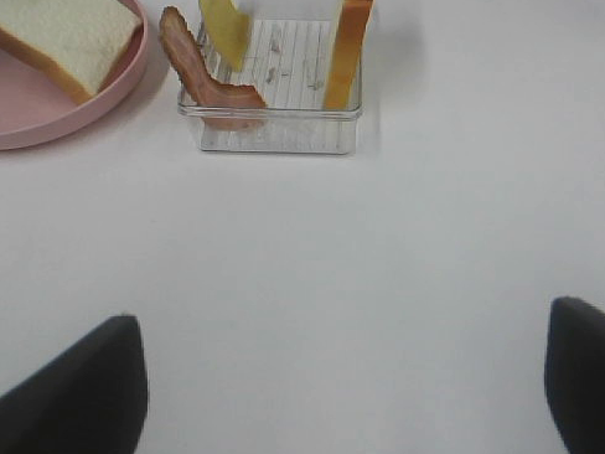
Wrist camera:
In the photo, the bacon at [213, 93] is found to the left of the gripper.
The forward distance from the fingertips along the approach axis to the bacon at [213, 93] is 35.5 cm.
